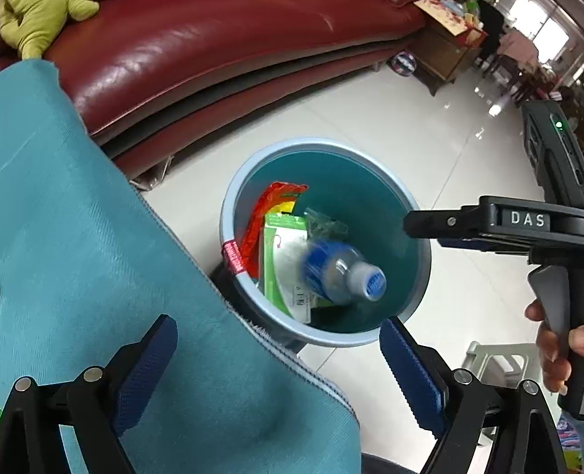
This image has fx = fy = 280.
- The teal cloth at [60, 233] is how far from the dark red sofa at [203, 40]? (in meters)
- 0.478 m
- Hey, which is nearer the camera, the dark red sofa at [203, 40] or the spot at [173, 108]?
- The dark red sofa at [203, 40]
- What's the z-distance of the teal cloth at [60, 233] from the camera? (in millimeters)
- 133 mm
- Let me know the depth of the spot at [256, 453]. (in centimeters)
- 12.0 cm
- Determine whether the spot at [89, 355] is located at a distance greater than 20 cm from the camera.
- No
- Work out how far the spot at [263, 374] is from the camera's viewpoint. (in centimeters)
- 15.5 cm
